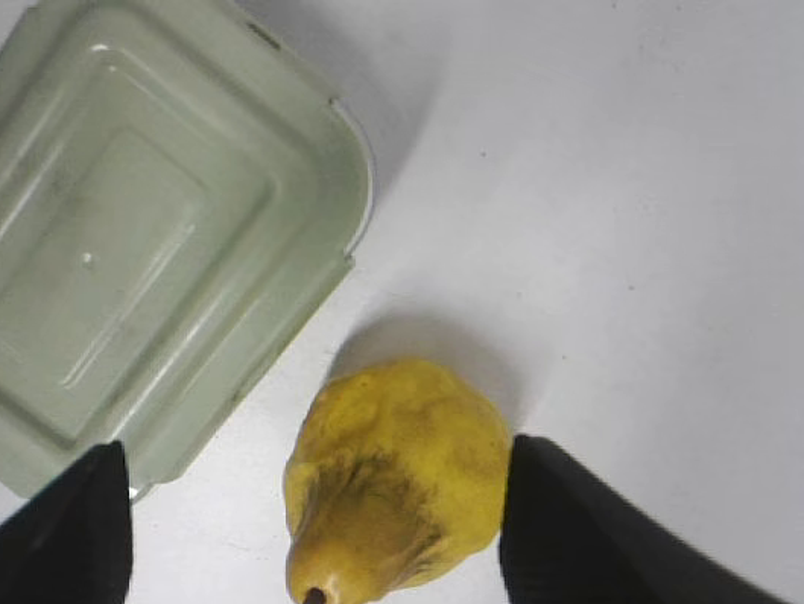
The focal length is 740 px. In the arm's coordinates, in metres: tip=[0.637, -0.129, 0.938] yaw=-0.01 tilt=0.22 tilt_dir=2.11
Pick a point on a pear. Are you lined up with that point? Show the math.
Pear: at (398, 484)
Going straight down, the gripper lands at: (355, 312)
Gap right in the image ≈ 0.015 m
Gap up in the image ≈ -0.033 m
Image right, in the arm's axes = (cos(yaw), sin(yaw)) = (cos(-0.01), sin(-0.01)) = (1.000, -0.010)
Image up, in the arm's axes = (-sin(yaw), cos(yaw)) = (0.010, 1.000)
Move = gap right * image right + gap up * image up = 0.015 * (1.000, -0.010) + (-0.033) * (0.010, 1.000) = (0.015, -0.033) m
New position = tip + move = (0.637, -0.129) + (0.015, -0.033) = (0.652, -0.162) m
Length of the move = sqrt(0.015^2 + (-0.033)^2) = 0.036 m
Lined up (within 0.02 m)? 0.036 >= 0.02, so no
